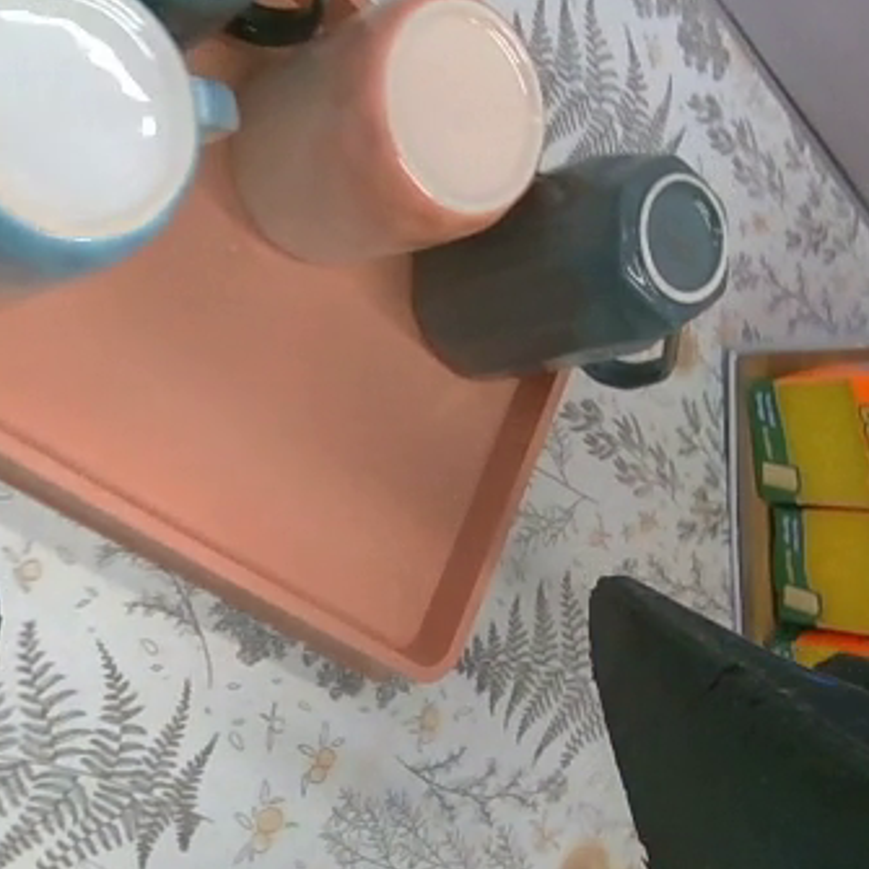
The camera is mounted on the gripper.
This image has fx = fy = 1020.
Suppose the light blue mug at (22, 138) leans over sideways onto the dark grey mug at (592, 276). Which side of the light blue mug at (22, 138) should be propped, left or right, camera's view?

right

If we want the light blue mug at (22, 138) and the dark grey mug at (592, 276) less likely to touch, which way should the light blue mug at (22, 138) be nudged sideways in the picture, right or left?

left

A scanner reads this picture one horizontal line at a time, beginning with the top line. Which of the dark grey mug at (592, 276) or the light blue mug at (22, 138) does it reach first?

the light blue mug

